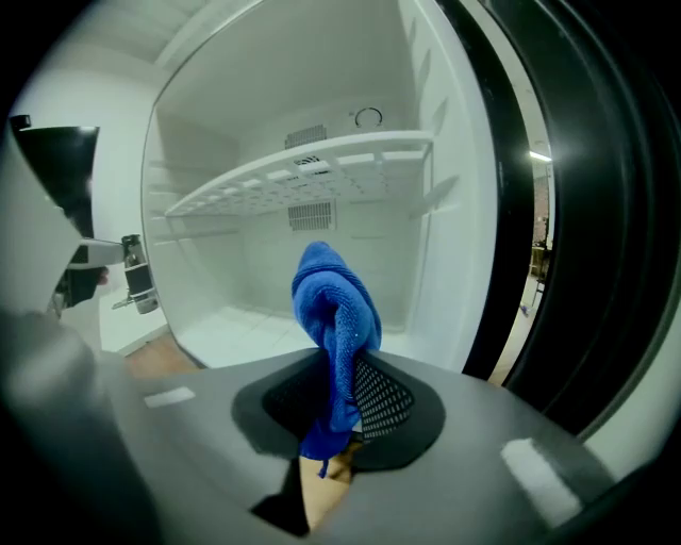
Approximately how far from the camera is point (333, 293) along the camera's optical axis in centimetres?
9.6

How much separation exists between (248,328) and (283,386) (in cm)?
23.8

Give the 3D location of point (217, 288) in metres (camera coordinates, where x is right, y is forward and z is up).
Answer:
(-0.258, 0.281, -0.041)

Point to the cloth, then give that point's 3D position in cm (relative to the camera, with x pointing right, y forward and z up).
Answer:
(338, 314), at (-0.2, 9.5, -2.8)

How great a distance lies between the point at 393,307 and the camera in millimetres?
278

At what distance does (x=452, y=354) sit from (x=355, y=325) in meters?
0.06

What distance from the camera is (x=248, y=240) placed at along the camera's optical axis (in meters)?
0.34

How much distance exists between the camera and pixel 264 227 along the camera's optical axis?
0.32 m

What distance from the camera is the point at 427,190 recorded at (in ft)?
0.35

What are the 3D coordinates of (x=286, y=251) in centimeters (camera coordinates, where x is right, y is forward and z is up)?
(-11.7, 32.3, 3.6)

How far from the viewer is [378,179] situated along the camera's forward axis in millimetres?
155

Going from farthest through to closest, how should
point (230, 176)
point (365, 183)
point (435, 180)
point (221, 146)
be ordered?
point (221, 146)
point (365, 183)
point (230, 176)
point (435, 180)

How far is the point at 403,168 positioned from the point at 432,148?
0.04m

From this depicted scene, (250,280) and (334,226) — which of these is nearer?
(334,226)

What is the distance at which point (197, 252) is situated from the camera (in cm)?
23.6

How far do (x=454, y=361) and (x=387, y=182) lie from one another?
17.8 centimetres

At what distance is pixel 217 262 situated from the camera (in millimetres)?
280

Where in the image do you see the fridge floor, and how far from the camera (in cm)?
(245, 330), 24.0 cm

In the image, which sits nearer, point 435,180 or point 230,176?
point 435,180
